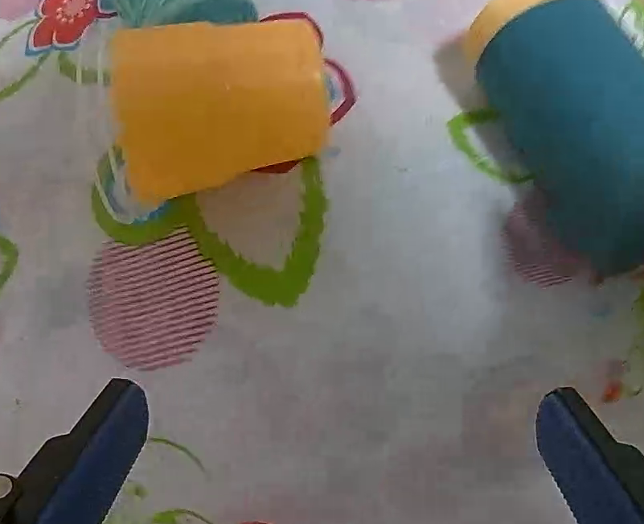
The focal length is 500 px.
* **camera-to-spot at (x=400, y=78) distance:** 21 cm
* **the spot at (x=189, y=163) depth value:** 16 cm
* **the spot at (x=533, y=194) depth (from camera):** 19 cm
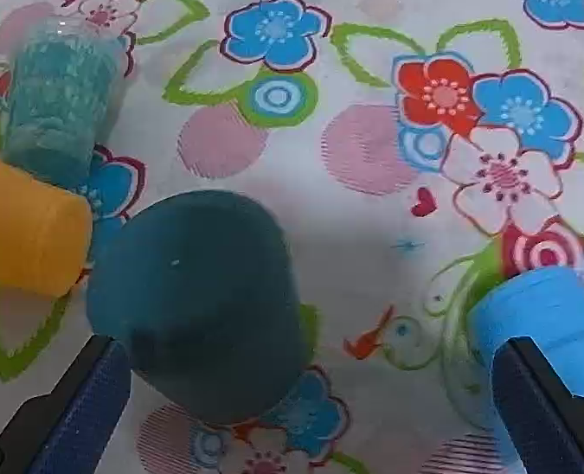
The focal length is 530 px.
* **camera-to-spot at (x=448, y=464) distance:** 21 cm
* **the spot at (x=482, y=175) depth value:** 28 cm
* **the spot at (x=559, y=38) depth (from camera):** 33 cm
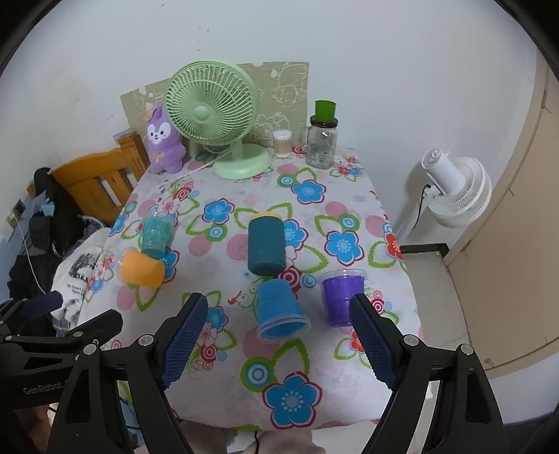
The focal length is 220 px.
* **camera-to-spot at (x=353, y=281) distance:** 30 cm
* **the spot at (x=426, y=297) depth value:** 104 cm
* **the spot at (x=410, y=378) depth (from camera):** 5 cm
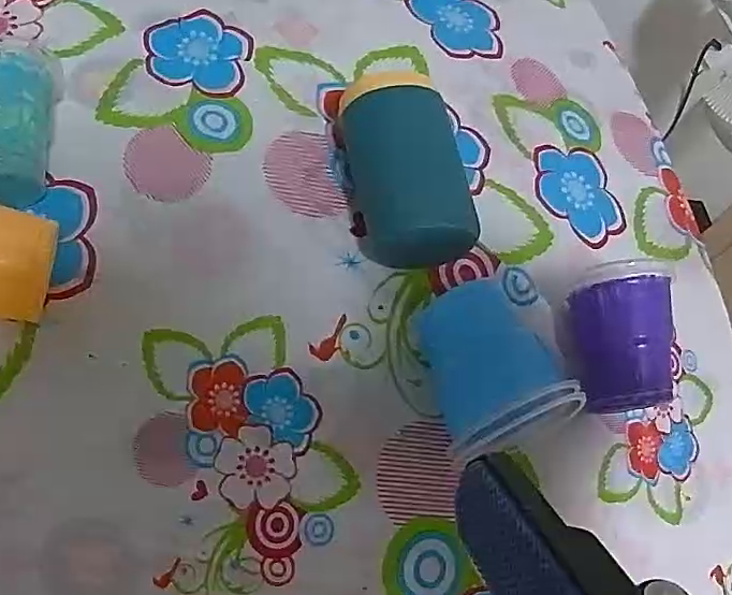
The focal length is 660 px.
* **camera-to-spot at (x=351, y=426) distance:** 35 cm
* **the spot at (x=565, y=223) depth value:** 45 cm
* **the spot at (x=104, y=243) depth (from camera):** 34 cm
